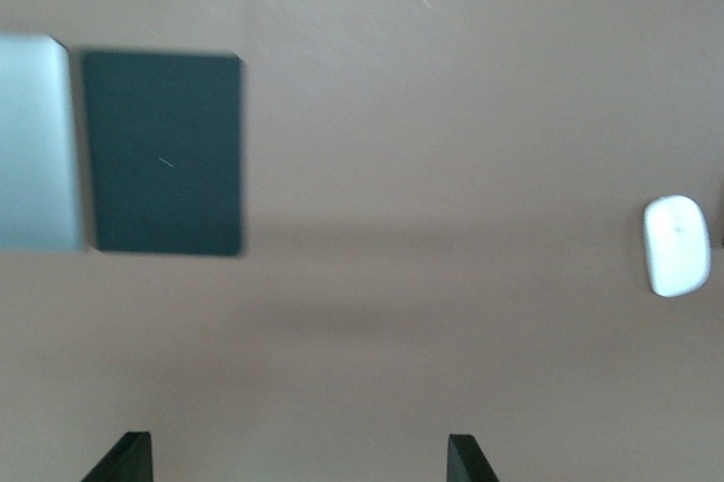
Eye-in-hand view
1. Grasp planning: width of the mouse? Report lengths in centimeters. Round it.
7
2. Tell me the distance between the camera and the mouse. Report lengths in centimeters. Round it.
54
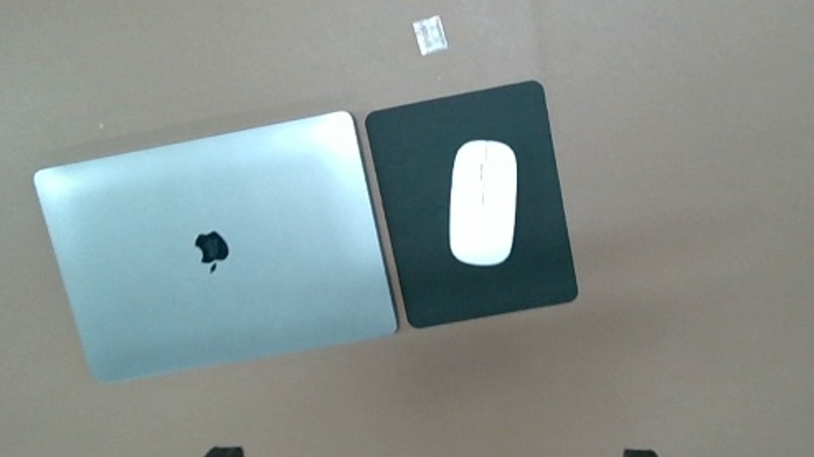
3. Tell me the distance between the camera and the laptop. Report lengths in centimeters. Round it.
60
